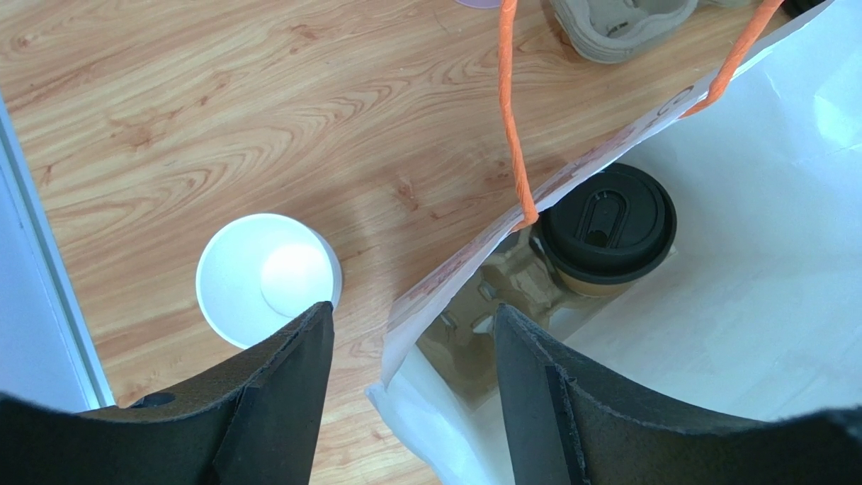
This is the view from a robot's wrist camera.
1. Give the horizontal offset in the image from the fingertips to the pulp carrier located at <481, 292>. A rough figure will do. Don't use digits.
Six centimetres to the right
2. Give the horizontal offset in the image from the fingertips to the coffee located at <607, 221>. A rough figure will do. Don't use digits.
Twelve centimetres to the right
3. Distance of the coffee located at <607, 221> from the lens? A rough figure will do. Don't use digits.
Twenty-nine centimetres
4. how much further does the gripper need to advance to be level with the pulp carrier located at <481, 292>
A rough figure will do. Don't use digits.
Sixteen centimetres
